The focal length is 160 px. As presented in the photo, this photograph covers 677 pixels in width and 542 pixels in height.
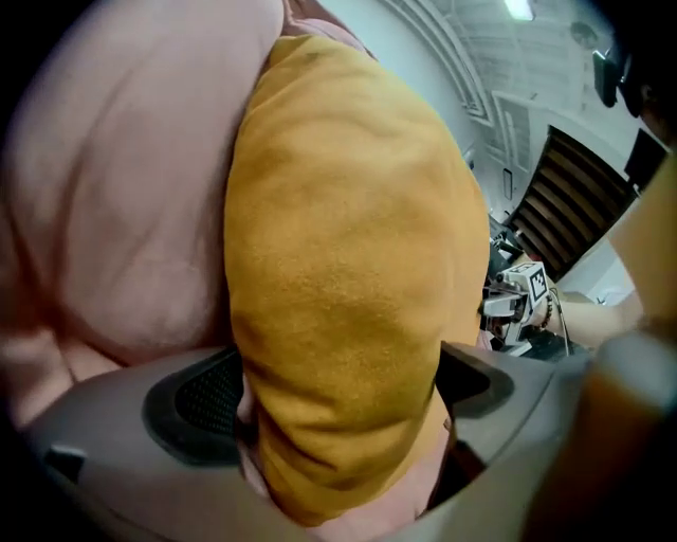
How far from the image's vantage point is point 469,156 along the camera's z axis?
217.1cm

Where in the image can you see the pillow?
[349, 296]
